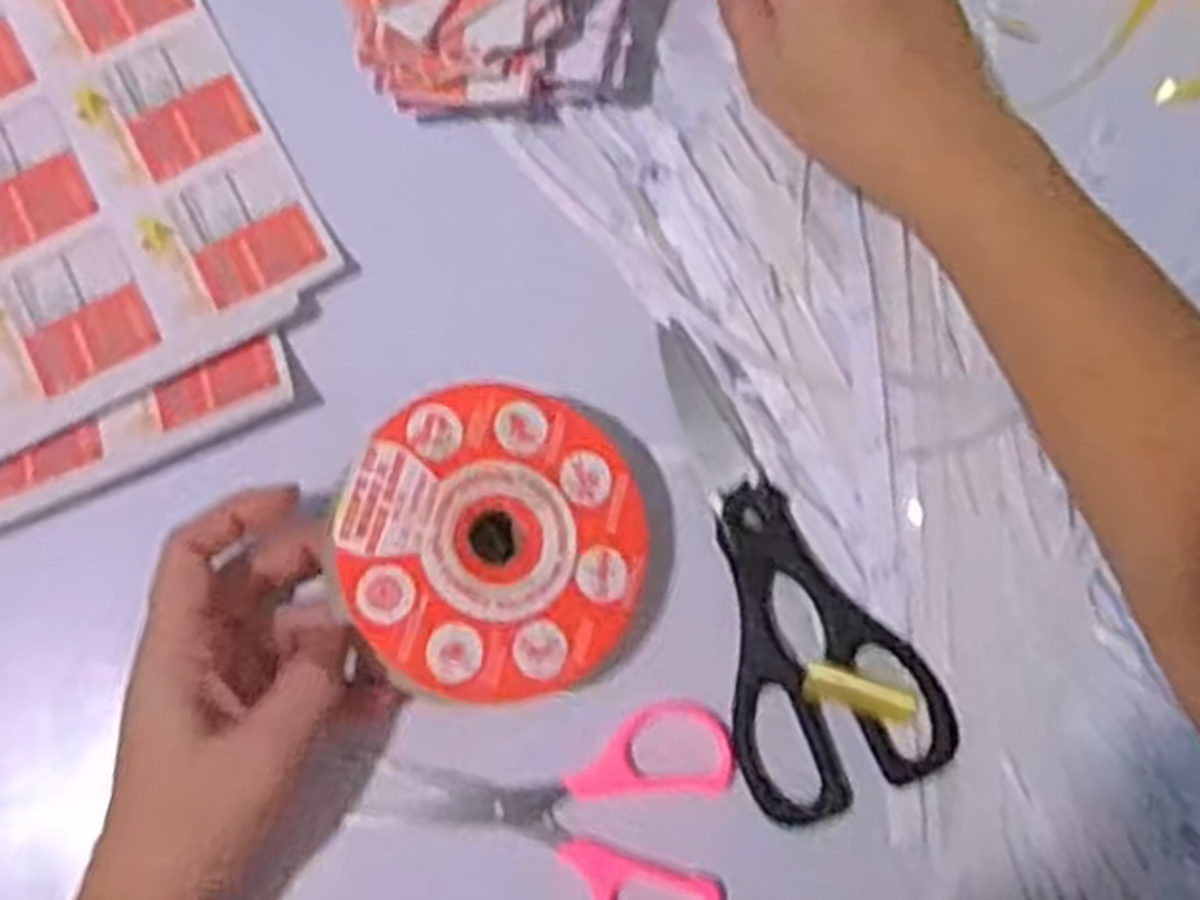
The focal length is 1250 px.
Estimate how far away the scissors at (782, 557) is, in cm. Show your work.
Edges: (659, 332), (852, 804)
Actual size across the line of sight ≈ 19.0 cm
Apparent size = sqrt((852 - 659)^2 + (804 - 332)^2) = 510 px
Distance = focal length * actual size / apparent size = 1250 * 19.0 / 510 = 46.6 cm
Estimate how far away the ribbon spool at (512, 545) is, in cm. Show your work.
Edges: (328, 539), (658, 539)
Actual size across the line of sight ≈ 11.6 cm
Apparent size = 658 - 328 = 330 px
Distance = focal length * actual size / apparent size = 1250 * 11.6 / 330 = 43.9 cm
